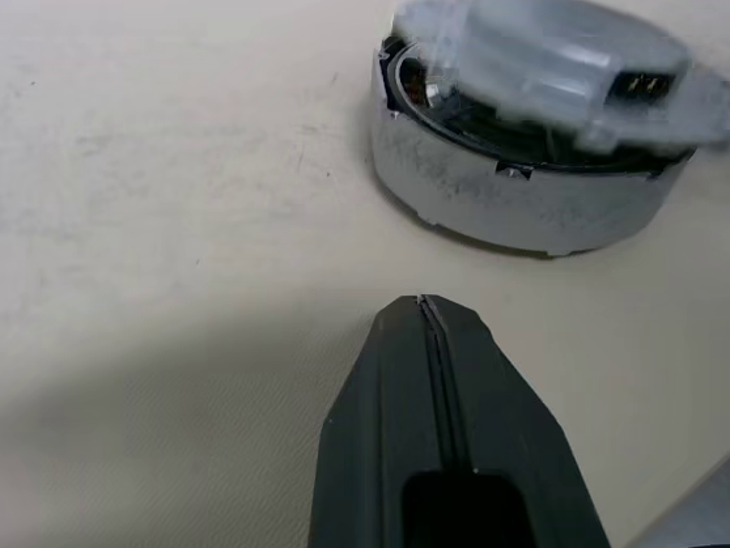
What is the depth value of the spot at (x=64, y=284) in centimetres? Roughly is fine.
Answer:
Approximately 12 cm.
What distance separates the spot at (x=662, y=199) from the camera in centimetres? Roughly is fine.
Answer:
Approximately 13 cm.
am i right that the spot at (x=122, y=433) is further from camera than the spot at (x=162, y=260)
Return a boolean.
Answer:
False
What's the distance from my viewpoint to the spot at (x=469, y=101) in centimetres? Roughly is fine.
Answer:
Approximately 13 cm.
So how far away from us is the spot at (x=268, y=238) in this picture in centimetres? Roughly is fine.
Answer:
Approximately 13 cm.
Please tell me the depth of the spot at (x=574, y=284) as seen from the camera. [centimetres] Roughly is fine.
Answer:
Approximately 13 cm.
Determine the distance from the spot at (x=64, y=284) to the spot at (x=268, y=238). [centimetres] Roughly is fine.
Answer:
Approximately 5 cm.
